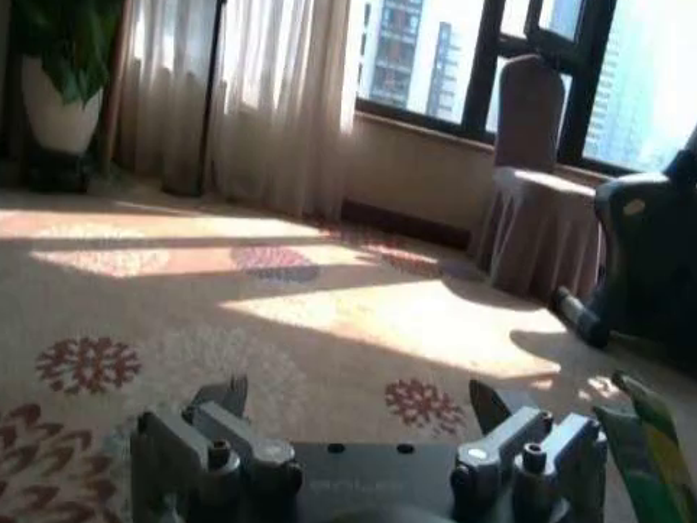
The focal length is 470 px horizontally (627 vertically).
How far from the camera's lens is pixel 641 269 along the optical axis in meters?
1.966

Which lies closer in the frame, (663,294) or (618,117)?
(663,294)

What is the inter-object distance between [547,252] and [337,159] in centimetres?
113.5

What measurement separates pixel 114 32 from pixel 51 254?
124.1 centimetres

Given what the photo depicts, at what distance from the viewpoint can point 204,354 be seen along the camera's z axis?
3.866 feet

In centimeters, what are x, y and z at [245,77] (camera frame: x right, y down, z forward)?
(-56.9, -76.0, 252.5)

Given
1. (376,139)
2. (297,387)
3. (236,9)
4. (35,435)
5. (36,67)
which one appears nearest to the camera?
(35,435)

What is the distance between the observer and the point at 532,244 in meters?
2.247

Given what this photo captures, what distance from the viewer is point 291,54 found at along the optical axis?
2479 mm

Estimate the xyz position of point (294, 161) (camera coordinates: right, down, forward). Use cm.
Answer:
(-29.8, -41.4, 253.6)

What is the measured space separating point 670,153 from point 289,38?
2.295 metres

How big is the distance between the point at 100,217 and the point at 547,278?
78.51 inches

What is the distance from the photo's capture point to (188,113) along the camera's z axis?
2567mm

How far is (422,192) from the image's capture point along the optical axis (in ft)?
8.995

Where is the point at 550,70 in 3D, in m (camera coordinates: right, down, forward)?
(1.114, -0.799, 2.589)

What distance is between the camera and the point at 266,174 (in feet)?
8.488

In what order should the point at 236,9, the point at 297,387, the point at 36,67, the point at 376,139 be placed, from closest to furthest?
the point at 297,387, the point at 36,67, the point at 236,9, the point at 376,139

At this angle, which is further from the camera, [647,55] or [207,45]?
[647,55]

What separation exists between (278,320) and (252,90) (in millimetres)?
1418

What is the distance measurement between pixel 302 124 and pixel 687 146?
1742 mm

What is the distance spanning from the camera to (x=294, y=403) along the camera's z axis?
43.10 inches

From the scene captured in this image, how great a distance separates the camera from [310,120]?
2.519 m

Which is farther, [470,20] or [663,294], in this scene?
[470,20]
